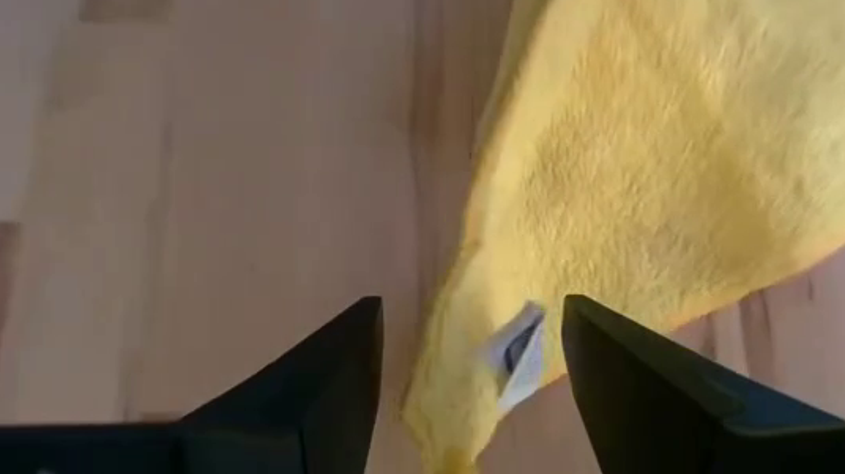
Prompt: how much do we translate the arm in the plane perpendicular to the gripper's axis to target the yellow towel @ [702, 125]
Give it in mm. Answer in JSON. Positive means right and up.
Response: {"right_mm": 69, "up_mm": 33}

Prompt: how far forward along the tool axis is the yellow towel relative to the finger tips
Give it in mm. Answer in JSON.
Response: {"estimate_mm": 49}

